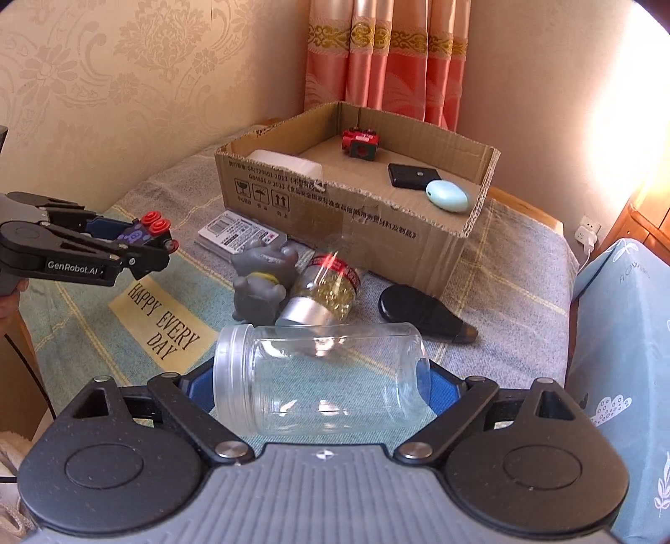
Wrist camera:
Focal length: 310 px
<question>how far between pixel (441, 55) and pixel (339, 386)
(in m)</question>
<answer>0.801 meters</answer>
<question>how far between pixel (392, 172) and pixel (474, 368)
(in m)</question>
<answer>0.256 meters</answer>
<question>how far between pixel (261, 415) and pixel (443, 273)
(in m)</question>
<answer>0.179 meters</answer>
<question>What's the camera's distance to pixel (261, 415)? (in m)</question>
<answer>0.111 meters</answer>
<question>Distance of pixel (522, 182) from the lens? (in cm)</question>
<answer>89.6 centimeters</answer>
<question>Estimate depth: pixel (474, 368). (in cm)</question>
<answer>22.2 centimeters</answer>
